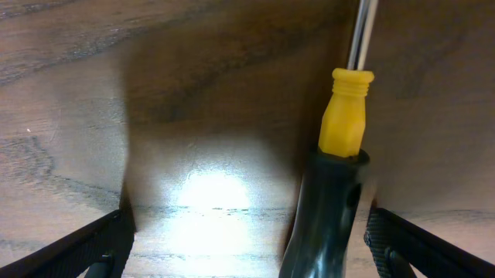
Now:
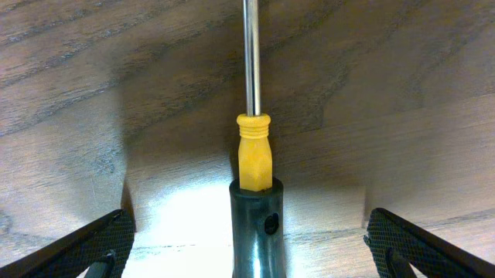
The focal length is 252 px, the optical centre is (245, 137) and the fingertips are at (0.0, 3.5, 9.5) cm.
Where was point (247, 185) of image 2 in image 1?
[334, 150]
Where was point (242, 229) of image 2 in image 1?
[319, 197]
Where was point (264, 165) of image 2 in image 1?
[357, 129]
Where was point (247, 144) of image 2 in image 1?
[340, 103]
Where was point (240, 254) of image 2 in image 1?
[309, 223]
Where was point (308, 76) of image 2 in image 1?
[416, 33]
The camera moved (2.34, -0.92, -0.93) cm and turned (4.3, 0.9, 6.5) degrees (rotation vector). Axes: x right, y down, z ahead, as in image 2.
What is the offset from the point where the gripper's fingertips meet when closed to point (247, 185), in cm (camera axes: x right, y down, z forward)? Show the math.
In image 1: (334, 150)
Lens distortion: small
With the camera's turn undone = (334, 150) rotated by (-4.3, -0.9, -6.5) degrees = (332, 159)
Parallax in x = 332 - 247 = 85 px
Pixels from centre = 332 - 245 = 87 px
Depth = (focal length × move right - pixels from centre × move ahead) / parallax = (252 × 2.34 - 87 × (-0.93)) / 85 = (589.68 - (-80.91)) / 85 = 670.59 / 85 = 7.9 cm
Right of the camera = (x - centre x) × depth / focal length = (247 - 245) × 7.9 / 252 = 0.1 cm
Down from the camera = (y - centre y) × depth / focal length = (185 - 137) × 7.9 / 252 = 1.5 cm
Offset = (right, down, depth) - fingertips = (0.1, 1.5, 7.9) - (0.0, 3.5, 9.5) = (0.1, -2.0, -1.6) cm
Between the fingers? no
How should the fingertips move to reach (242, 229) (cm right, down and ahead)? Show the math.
In image 1: (319, 197)
Lens distortion: small
With the camera's turn undone = (319, 197) rotated by (-4.3, -0.9, -6.5) degrees = (324, 208)
Parallax in x = 324 - 242 = 82 px
Pixels from centre = 324 - 245 = 79 px
Depth = (focal length × move right - pixels from centre × move ahead) / parallax = (252 × 2.34 - 79 × (-0.93)) / 82 = (589.68 - (-73.47)) / 82 = 663.15 / 82 = 8.1 cm
Right of the camera = (x - centre x) × depth / focal length = (242 - 245) × 8.1 / 252 = -0.1 cm
Down from the camera = (y - centre y) × depth / focal length = (229 - 137) × 8.1 / 252 = 3.0 cm
Offset = (right, down, depth) - fingertips = (-0.1, 3.0, 8.1) - (0.0, 3.5, 9.5) = (-0.1, -0.5, -1.4) cm
Between the fingers? maybe
